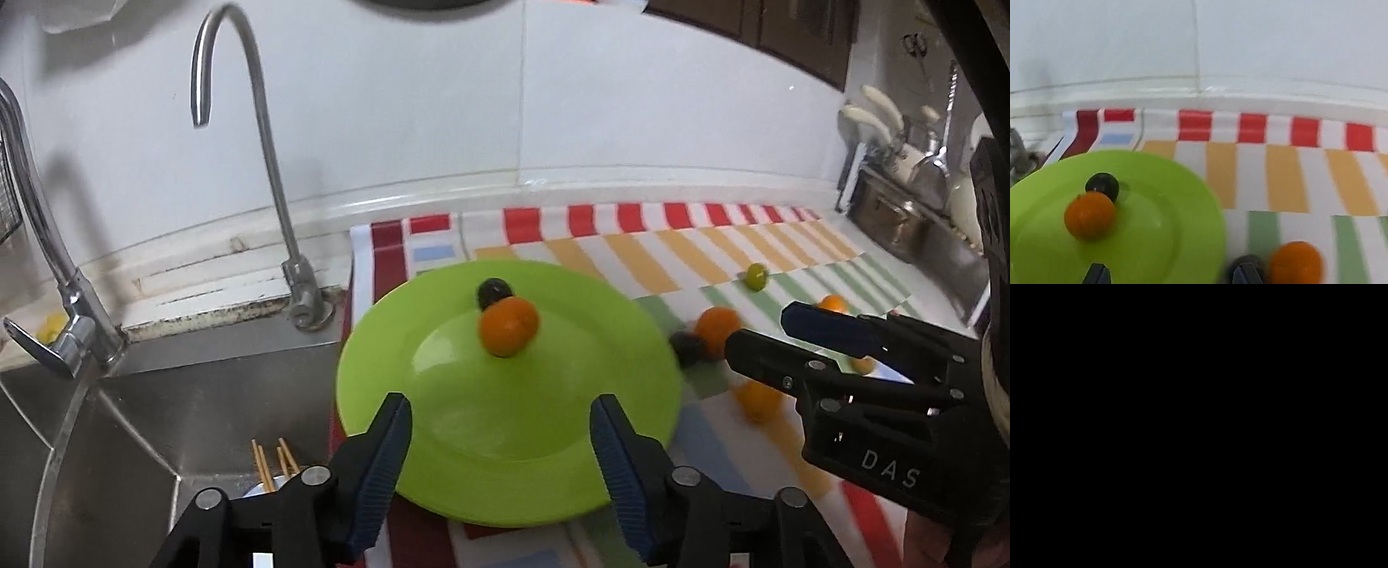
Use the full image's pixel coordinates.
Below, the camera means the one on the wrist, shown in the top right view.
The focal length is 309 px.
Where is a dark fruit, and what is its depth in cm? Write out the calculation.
Pixel: (1102, 185)
Edge pixels: (1089, 178), (1118, 191)
Size in the image = sqrt((1118 - 1089)^2 + (191 - 178)^2) = 32 px
Real size ≈ 3.0 cm
Depth = focal length * real size / size in the image = 309 * 3.0 / 32 = 29.0 cm
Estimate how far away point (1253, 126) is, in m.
0.35
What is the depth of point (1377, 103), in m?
0.32
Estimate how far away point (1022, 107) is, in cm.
40.3
